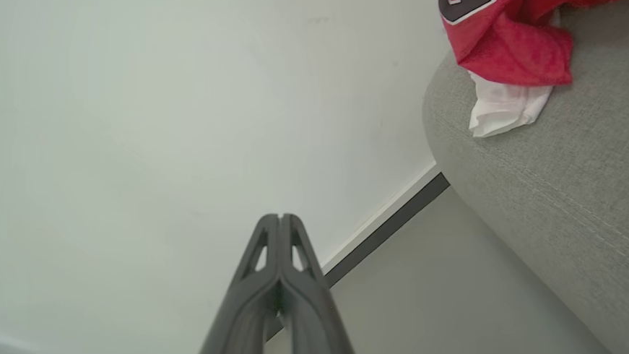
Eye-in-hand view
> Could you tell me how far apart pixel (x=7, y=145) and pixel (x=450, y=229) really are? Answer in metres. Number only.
0.856
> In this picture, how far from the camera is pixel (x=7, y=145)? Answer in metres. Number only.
0.591
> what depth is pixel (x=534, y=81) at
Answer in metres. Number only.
0.257
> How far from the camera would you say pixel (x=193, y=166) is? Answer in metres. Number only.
0.669
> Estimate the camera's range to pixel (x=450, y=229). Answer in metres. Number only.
0.715
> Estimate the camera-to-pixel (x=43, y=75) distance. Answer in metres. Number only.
0.554
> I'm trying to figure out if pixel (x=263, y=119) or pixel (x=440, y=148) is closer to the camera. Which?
pixel (x=440, y=148)
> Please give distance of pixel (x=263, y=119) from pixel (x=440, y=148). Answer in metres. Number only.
0.348
